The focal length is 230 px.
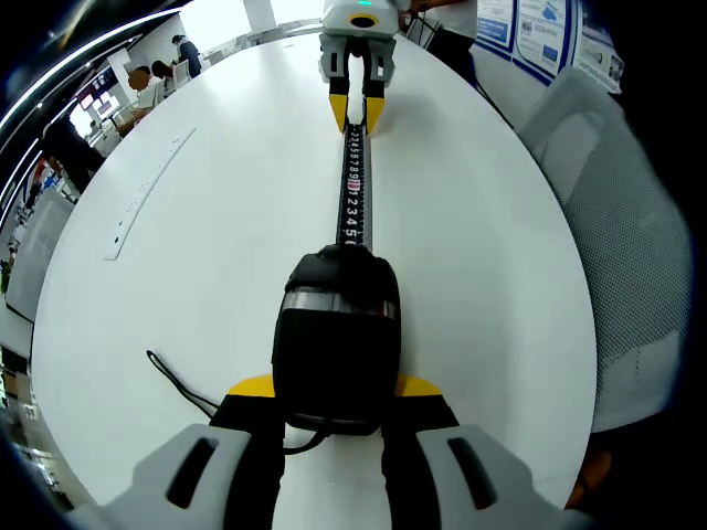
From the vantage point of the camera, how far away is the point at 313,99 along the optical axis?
32.0 cm

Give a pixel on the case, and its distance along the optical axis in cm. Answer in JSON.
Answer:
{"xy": [338, 326], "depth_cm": 7.2}

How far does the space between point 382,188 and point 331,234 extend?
70mm

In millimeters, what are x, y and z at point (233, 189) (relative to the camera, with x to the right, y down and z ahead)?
(-124, -90, 231)

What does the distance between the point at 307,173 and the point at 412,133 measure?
14.8 cm

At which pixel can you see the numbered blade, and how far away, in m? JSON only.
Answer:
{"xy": [351, 187], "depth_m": 0.204}

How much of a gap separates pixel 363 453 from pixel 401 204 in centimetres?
20.1

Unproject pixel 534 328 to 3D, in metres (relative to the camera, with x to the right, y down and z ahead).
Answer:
(0.158, 0.049, 0.141)

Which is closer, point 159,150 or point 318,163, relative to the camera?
point 318,163

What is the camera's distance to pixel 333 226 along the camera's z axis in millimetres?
195

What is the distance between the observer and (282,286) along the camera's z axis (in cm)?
17.5

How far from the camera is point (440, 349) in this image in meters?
0.146

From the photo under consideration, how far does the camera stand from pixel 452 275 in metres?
0.168

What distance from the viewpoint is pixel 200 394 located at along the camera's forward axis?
5.51 inches

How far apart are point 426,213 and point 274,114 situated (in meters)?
0.299

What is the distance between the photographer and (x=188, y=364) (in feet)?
0.496

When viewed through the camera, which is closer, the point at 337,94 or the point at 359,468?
the point at 359,468

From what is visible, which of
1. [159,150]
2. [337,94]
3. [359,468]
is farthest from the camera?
[159,150]

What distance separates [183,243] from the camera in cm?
20.5
